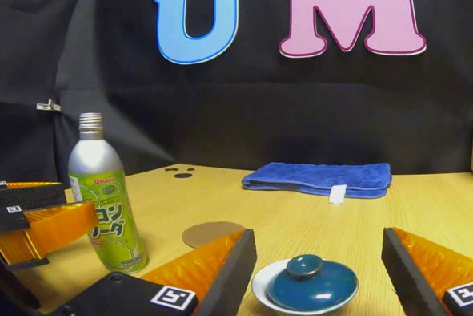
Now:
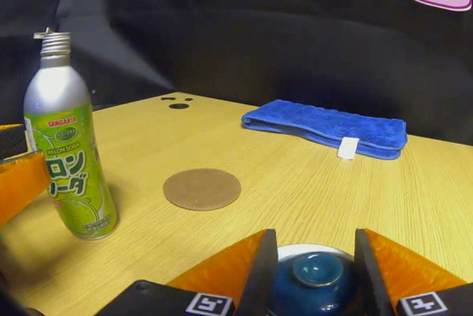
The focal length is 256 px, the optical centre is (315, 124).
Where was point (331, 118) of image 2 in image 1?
[321, 171]
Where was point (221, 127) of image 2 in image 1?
[224, 190]
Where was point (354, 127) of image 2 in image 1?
[341, 176]
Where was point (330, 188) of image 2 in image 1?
[324, 228]
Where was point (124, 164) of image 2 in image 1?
[145, 221]
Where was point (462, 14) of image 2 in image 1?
[419, 55]
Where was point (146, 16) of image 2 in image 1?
[141, 91]
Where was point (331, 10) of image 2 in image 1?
[305, 75]
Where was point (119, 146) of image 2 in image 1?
[138, 208]
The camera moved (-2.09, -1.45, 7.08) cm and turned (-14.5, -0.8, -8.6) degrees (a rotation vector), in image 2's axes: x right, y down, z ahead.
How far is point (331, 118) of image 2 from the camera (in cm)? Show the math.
Same point in image 1: (321, 171)
Lens distortion: too large to triangulate
Depth ≈ 65.4 cm
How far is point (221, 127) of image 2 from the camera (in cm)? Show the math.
Same point in image 1: (224, 190)
Lens distortion: too large to triangulate
Depth ≈ 55.7 cm
